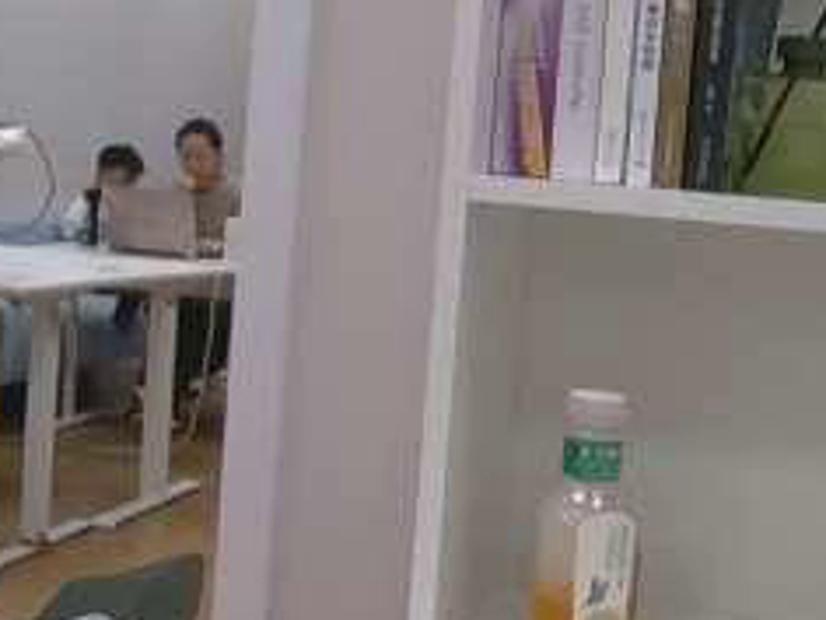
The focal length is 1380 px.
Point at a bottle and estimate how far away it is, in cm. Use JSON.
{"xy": [586, 541], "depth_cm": 90.8}
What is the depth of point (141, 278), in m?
3.827
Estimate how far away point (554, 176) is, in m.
0.959
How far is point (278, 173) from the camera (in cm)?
120.2
